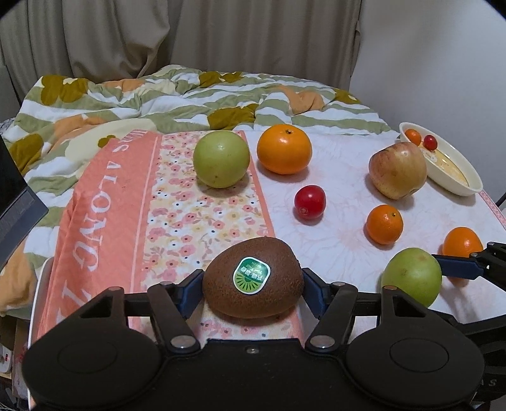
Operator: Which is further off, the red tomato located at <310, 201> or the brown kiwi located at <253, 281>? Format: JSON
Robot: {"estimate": "red tomato"}
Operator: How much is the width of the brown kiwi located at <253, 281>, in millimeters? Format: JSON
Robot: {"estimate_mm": 59}
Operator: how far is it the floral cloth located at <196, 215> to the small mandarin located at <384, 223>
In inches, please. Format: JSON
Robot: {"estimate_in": 6.6}
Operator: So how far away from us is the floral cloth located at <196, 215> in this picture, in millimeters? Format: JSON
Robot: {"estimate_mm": 204}
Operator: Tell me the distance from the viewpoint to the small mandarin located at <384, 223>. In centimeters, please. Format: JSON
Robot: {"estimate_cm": 18.8}
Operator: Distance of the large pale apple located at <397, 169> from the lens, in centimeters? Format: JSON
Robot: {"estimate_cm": 21.0}
